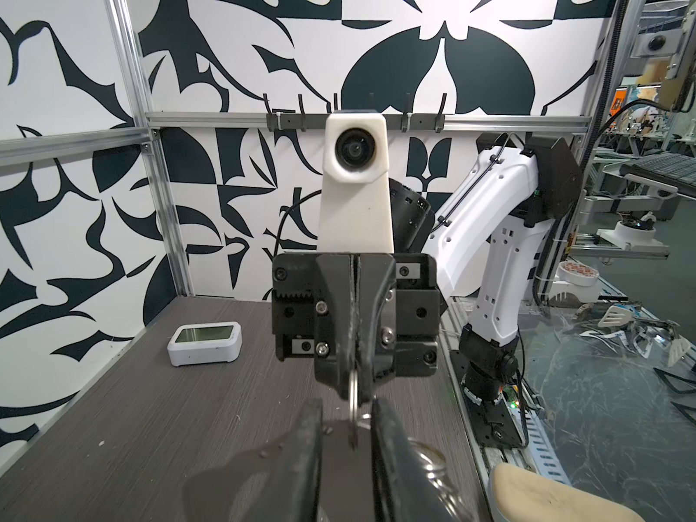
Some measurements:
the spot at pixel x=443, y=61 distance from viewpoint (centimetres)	62
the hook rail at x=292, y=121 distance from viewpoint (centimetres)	66
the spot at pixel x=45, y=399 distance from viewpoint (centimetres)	53
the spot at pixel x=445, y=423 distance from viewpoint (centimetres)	52
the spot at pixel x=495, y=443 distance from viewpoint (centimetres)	48
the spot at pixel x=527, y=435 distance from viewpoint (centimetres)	48
